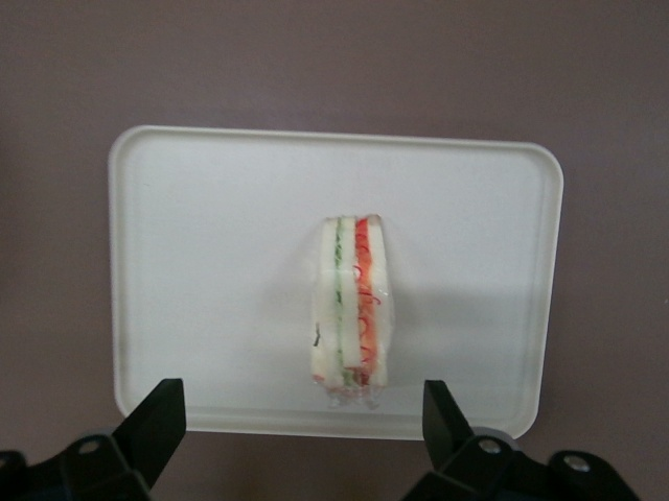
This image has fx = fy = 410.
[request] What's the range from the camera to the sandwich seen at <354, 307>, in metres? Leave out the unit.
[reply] 0.287
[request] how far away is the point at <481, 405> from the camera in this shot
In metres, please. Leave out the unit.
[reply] 0.366
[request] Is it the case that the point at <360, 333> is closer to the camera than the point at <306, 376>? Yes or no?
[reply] yes
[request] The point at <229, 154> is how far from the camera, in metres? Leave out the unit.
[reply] 0.341
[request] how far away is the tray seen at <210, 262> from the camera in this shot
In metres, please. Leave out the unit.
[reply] 0.353
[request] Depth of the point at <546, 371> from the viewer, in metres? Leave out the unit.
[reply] 0.363
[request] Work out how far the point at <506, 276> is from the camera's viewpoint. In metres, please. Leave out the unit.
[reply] 0.352
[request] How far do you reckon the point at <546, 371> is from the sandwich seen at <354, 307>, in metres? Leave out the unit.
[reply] 0.203
